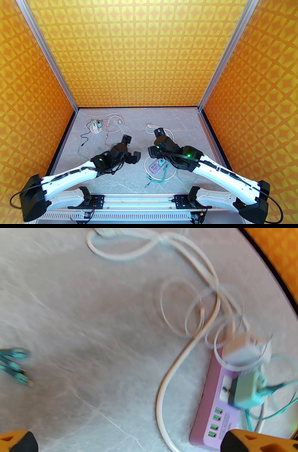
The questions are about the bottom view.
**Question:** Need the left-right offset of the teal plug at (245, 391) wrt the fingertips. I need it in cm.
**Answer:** 15.4 cm to the right.

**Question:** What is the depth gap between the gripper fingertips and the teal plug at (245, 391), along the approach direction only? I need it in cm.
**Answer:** About 10.0 cm.

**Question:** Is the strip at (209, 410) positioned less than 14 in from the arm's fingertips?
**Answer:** Yep.

